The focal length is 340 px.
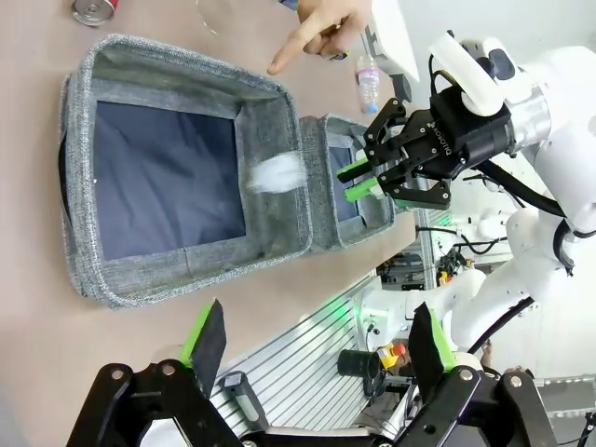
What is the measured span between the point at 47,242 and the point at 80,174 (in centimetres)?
9.4

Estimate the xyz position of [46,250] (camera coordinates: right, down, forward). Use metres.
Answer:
(-0.228, 0.020, 0.240)

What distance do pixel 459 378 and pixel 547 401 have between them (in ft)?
13.942

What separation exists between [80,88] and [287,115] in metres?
0.279

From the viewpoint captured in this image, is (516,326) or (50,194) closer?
(50,194)

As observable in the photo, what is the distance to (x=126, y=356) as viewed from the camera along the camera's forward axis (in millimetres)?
295

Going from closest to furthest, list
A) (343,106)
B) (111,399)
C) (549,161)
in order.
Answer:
(111,399), (549,161), (343,106)

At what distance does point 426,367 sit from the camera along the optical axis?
11.4 cm

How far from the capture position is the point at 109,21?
0.956 feet

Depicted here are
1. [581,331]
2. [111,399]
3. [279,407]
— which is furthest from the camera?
[581,331]

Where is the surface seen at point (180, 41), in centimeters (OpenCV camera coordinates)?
(-16.1, -24.5, 38.0)

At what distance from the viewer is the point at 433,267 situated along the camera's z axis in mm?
1979

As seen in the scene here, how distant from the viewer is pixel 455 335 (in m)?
0.854

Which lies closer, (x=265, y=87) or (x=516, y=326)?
(x=265, y=87)

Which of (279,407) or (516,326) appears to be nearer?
(279,407)

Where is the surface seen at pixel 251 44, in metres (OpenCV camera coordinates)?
(-0.084, -0.303, 0.500)

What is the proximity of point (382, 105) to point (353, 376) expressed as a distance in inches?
32.06

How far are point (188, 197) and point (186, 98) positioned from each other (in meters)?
0.121

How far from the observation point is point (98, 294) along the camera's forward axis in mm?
219

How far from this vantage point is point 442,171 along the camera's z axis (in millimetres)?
312

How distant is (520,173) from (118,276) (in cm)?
368.2

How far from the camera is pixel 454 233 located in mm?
1922

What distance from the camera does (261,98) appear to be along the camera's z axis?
42.8cm
